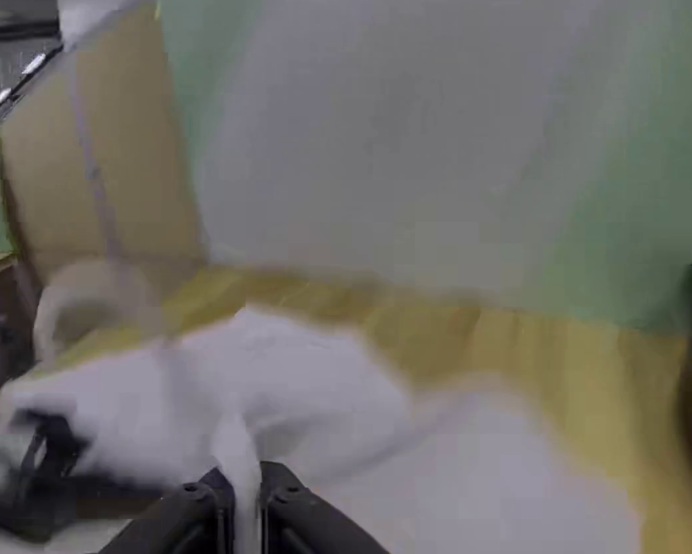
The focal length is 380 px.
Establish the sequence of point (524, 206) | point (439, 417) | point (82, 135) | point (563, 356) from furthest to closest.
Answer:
point (82, 135)
point (524, 206)
point (563, 356)
point (439, 417)

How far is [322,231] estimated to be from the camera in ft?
2.197

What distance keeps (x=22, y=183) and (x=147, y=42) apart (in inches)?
43.36

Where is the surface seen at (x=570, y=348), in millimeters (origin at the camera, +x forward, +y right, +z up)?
(446, 301, -84)

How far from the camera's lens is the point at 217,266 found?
814 mm

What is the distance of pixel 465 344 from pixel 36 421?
47.3cm

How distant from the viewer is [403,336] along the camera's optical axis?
505 millimetres

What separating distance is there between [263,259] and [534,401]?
1.841 feet

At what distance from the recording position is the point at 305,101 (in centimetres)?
58.3

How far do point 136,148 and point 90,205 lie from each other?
0.355m

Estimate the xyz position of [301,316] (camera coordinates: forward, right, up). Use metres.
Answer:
(0.572, -0.067, -0.060)

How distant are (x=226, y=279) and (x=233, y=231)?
0.340 feet

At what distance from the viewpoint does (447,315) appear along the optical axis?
1.789 feet

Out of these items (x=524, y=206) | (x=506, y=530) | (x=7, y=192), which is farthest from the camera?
(x=7, y=192)

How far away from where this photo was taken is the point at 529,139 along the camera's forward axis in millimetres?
472

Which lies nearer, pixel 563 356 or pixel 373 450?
pixel 373 450

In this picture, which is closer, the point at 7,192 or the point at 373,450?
the point at 373,450

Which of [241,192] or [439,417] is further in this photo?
[241,192]

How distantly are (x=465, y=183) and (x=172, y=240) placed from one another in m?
0.681

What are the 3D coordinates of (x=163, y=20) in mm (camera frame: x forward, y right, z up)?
(609, -338, 552)

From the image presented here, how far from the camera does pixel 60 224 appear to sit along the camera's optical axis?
1136 mm

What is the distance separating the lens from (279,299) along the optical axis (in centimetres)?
63.4

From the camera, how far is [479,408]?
36.6cm
